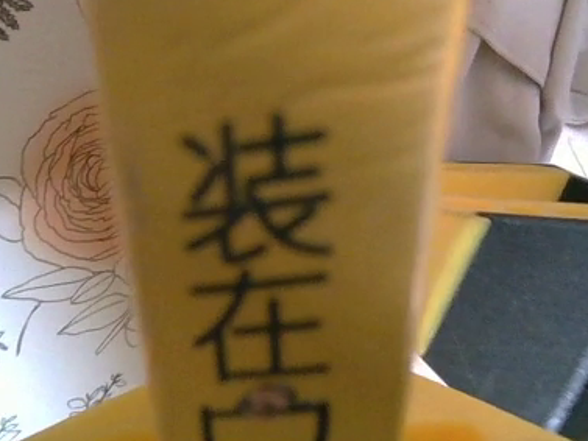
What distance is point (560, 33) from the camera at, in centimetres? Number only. 22.2
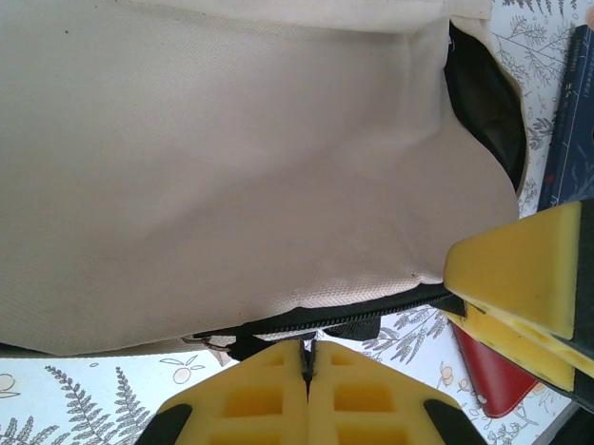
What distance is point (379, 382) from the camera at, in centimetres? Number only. 7.0
